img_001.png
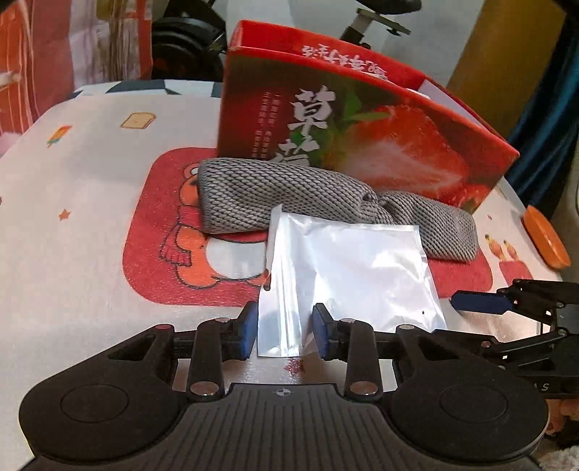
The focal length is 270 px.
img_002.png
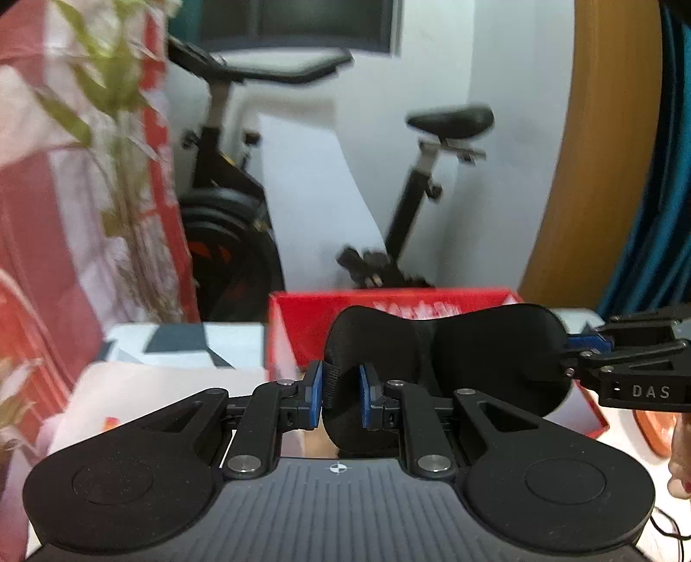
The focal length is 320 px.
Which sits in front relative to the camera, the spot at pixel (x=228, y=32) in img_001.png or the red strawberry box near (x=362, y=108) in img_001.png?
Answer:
The red strawberry box near (x=362, y=108) in img_001.png
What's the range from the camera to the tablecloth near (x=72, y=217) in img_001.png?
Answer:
17.6 cm
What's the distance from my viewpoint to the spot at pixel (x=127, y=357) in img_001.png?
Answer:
7.0 cm
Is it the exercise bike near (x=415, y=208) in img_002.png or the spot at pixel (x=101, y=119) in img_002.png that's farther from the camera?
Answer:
The exercise bike near (x=415, y=208) in img_002.png
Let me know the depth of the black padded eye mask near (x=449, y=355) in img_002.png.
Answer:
21.6 cm
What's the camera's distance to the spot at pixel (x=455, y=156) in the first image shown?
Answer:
20.5 cm
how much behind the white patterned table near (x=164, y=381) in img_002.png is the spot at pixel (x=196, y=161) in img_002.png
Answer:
37.1 cm
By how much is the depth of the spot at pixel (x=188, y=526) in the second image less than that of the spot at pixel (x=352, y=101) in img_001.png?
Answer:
12.6 cm
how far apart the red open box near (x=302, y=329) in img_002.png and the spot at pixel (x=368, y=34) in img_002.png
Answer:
114.8 cm
